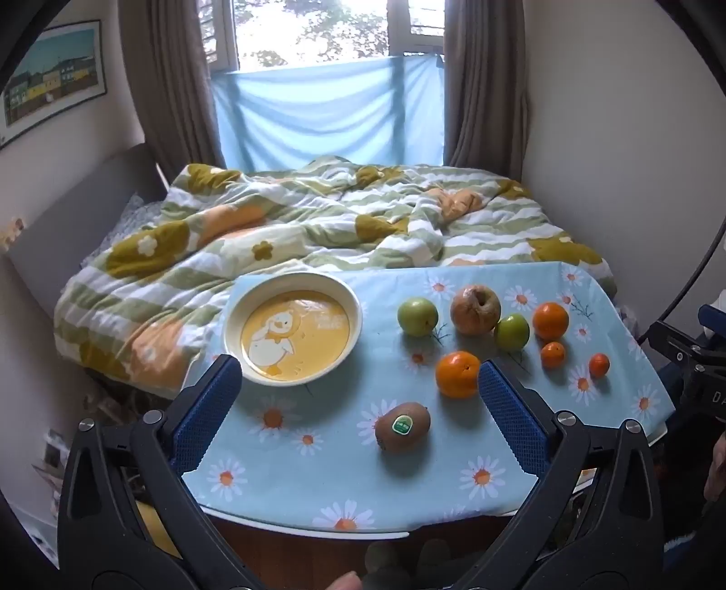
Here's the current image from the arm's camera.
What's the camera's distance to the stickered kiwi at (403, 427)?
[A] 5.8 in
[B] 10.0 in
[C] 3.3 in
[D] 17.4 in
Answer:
[B] 10.0 in
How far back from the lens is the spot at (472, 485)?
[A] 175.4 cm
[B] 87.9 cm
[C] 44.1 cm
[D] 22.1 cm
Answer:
[D] 22.1 cm
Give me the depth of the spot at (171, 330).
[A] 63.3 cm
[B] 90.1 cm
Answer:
[A] 63.3 cm
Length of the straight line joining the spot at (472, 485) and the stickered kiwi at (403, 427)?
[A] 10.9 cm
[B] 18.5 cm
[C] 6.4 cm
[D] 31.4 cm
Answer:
[A] 10.9 cm
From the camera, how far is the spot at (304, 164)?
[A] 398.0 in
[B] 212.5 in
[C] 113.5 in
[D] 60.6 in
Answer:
[D] 60.6 in
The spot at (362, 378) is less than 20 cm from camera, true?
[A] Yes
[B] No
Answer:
[B] No
